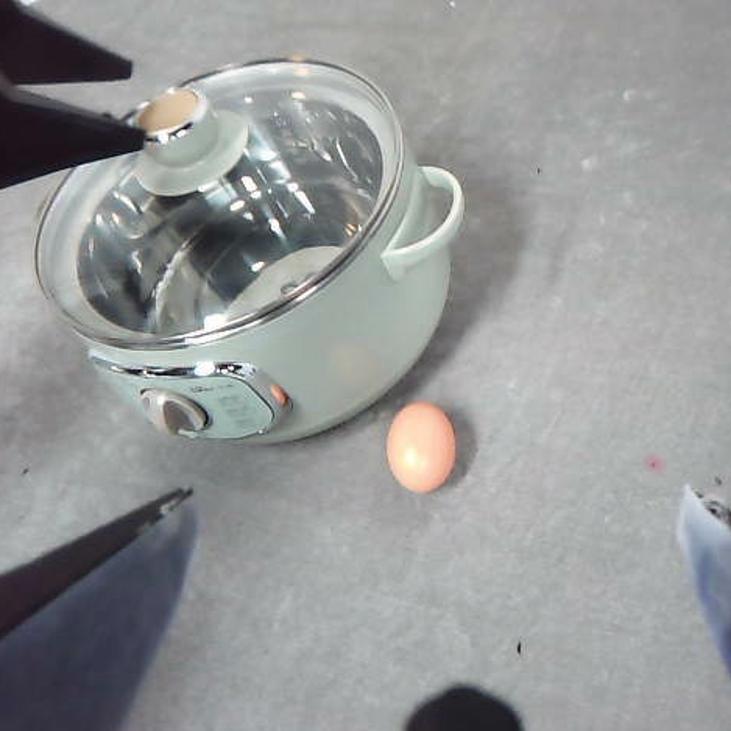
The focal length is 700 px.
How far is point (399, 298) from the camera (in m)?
0.43
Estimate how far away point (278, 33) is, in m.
0.78
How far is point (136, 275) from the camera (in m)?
0.49
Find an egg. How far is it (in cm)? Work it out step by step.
Position in the image: (421, 444)
Edges: (421, 402), (421, 493)
Span in pixels = 493 - 402 = 91 px
True span ≈ 5.6 cm
Depth = focal length · true span / span in pixels = 700 · 5.6 / 91 = 43.1 cm
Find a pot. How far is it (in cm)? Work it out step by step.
Position in the image: (279, 335)
Edges: (112, 383), (403, 130)
Span in pixels = √((403 - 112)² + (383 - 130)²) = 386 px
True span ≈ 23.0 cm
Depth = focal length · true span / span in pixels = 700 · 23.0 / 386 = 41.7 cm
